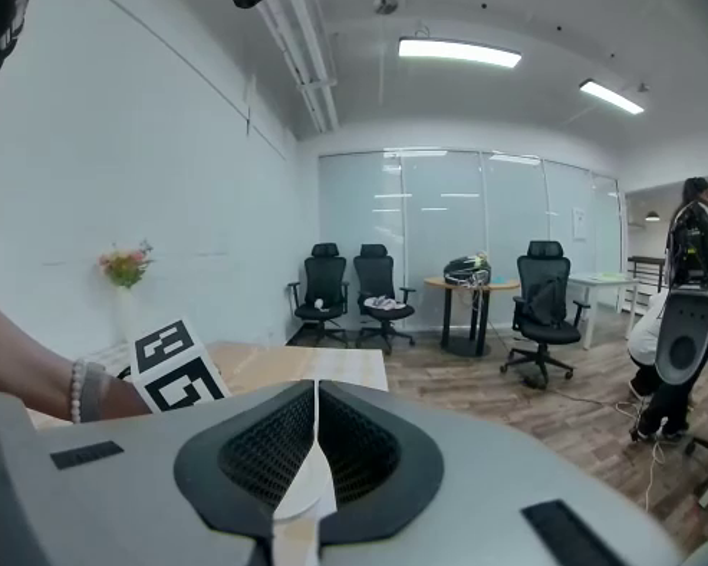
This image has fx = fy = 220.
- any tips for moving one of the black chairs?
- roll it slowly, watching for floor cables
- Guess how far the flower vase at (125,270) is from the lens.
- Roughly 1.5 feet from the viewpoint.
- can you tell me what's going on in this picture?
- a gripper holds a pale, spoon-like utensil in an office-like room with black chairs, tables, frosted glass panels and a couple of people partly in view.
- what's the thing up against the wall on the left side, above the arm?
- a vase of flowers
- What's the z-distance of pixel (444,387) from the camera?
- 5.1 feet from the camera.
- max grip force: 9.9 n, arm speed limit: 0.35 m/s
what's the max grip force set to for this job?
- the max grip force is set to 9.9 n.
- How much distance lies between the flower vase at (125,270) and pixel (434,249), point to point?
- Estimated: 8.7 feet.
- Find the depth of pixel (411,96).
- The camera is 7.1 feet from pixel (411,96).
